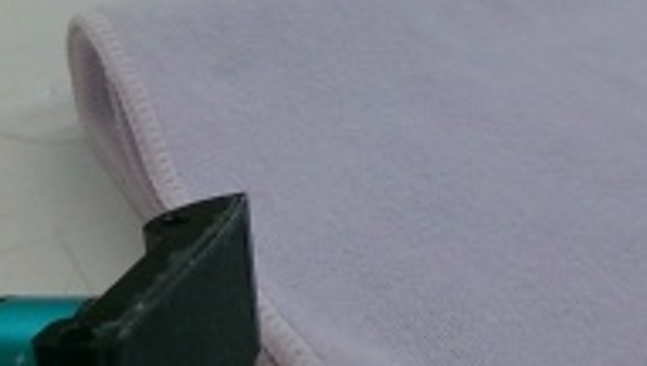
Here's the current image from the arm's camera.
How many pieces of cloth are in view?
Just one
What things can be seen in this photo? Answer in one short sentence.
A folded pale purple cloth on a whitish surface, with a black and teal gripper part at the lower left.
How far is the surface at x=49, y=89 located from the towel located at x=550, y=137, in millimetres? A rough figure will do.
157 millimetres
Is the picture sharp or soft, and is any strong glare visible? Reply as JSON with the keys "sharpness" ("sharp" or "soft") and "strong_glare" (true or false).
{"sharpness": "soft", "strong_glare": false}
Quick one: depth of the towel located at x=550, y=137, in millimetres? A rough figure will do.
221 millimetres
